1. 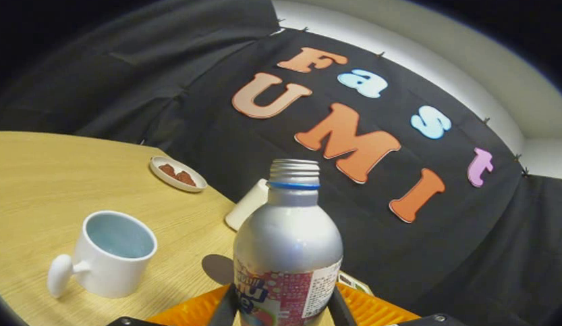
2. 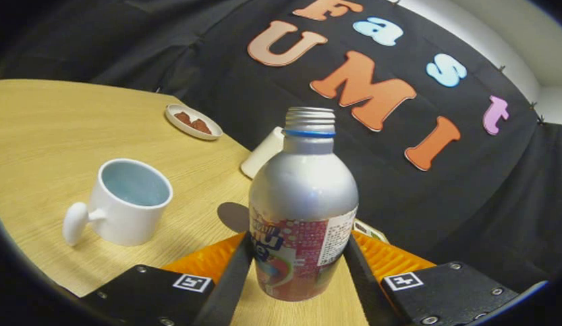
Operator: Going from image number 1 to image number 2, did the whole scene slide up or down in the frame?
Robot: up
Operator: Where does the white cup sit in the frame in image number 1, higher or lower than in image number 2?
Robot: lower
